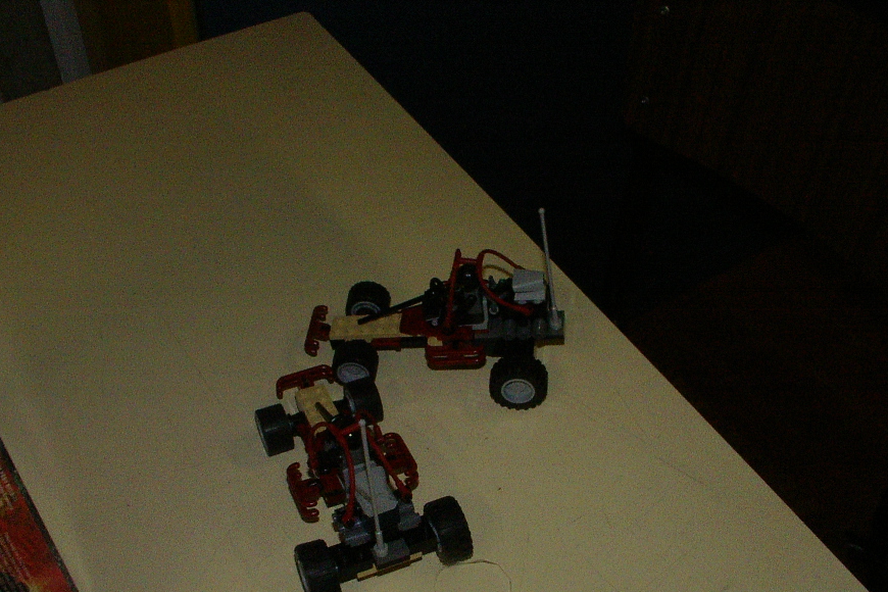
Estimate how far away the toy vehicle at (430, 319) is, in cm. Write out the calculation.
Edge pixels: (307, 354), (550, 257)
Physical size: about 13.6 cm
Size in the image = sqrt((550 - 307)^2 + (354 - 257)^2) = 262 px
Focal length: about 1150 px
Depth = focal length * physical size / size in the image = 1150 * 13.6 / 262 = 59.7 cm
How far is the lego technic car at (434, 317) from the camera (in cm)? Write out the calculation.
Edge pixels: (310, 317), (547, 381)
Physical size: about 12.8 cm
Size in the image = sqrt((547 - 310)^2 + (381 - 317)^2) = 245 px
Depth = focal length * physical size / size in the image = 1150 * 12.8 / 245 = 60.1 cm
